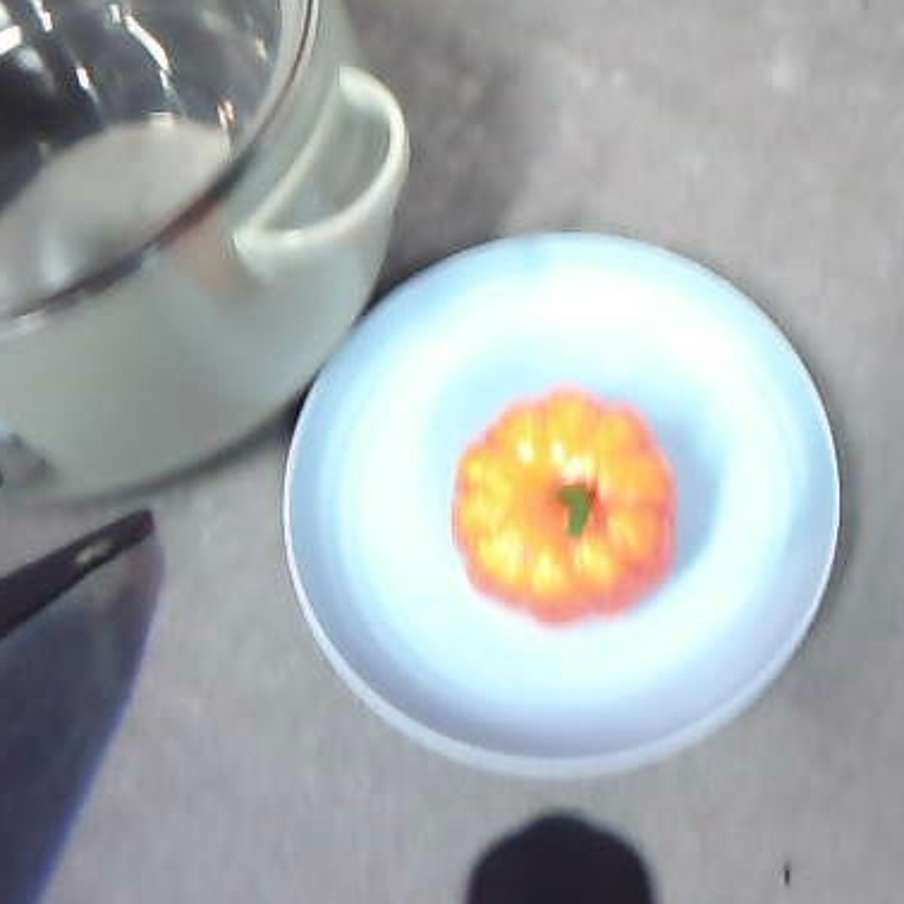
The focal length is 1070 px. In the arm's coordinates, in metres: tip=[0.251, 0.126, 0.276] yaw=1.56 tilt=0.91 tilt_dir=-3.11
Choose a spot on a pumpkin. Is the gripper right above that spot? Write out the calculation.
Pumpkin: pixel (565, 501)
Spot straight below the gripper: (571, 818)
Error right in the image ≈ 0.000 m
Error up in the image ≈ 0.085 m
Image right, in the arm's axes = (cos(yaw), sin(yaw)) = (cos(1.56), sin(1.56)) = (0.011, 1.000)
Image up, in the arm's axes = (-sin(yaw), cos(yaw)) = (-1.000, 0.011)
Move = error right × image right + error up × image up = 0.000 × (0.011, 1.000) + 0.085 × (-1.000, 0.011) = (-0.085, 0.001) m
Goal = tip + move = (0.251, 0.126) + (-0.085, 0.001) = (0.166, 0.127) m
Length of the move = √((-0.085)² + 0.001²) = 0.085 m
Lined up (within 0.02 m)? 0.085 ≥ 0.02, so no
